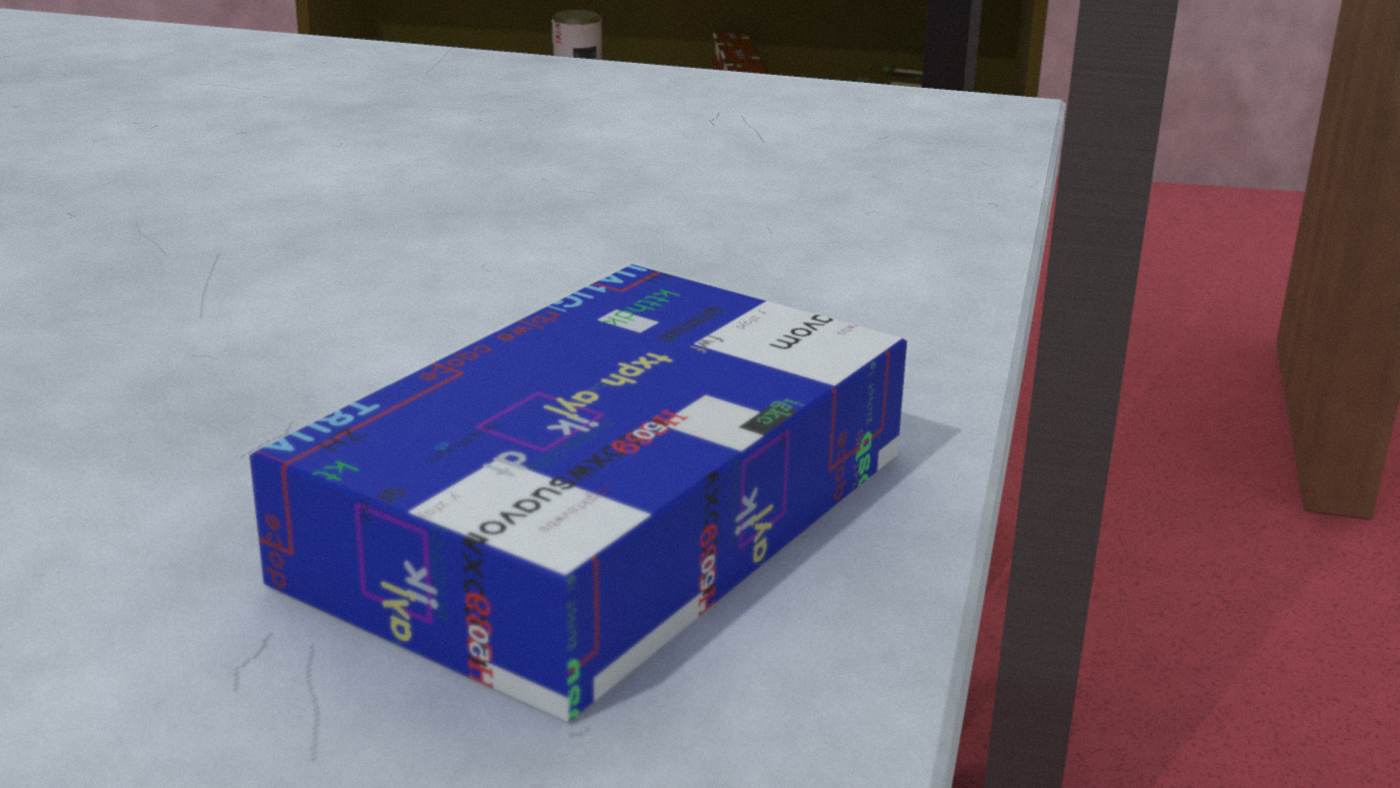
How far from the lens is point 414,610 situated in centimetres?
28.1

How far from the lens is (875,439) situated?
34.3 cm

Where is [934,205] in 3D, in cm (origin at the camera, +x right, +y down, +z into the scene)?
(7.2, -5.8, 50.4)

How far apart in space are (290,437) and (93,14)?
352.6 cm

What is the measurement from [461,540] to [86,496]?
0.353 feet

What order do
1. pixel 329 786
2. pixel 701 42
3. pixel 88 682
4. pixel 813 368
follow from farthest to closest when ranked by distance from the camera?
pixel 701 42, pixel 813 368, pixel 88 682, pixel 329 786

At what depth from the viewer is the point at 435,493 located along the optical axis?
11.00 inches

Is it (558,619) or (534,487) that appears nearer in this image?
(558,619)

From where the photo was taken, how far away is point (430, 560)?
273 mm

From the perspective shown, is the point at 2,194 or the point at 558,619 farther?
the point at 2,194

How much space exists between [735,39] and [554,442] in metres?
1.609

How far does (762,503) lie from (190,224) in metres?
0.242

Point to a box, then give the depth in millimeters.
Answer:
(578, 479), 285 millimeters

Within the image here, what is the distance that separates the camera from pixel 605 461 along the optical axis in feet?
0.955

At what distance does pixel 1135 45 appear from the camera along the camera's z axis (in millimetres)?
1102

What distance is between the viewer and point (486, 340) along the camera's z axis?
0.337 m

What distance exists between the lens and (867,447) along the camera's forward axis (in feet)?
1.116

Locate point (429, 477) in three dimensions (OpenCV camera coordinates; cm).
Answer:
(-4.7, 1.4, 28.4)
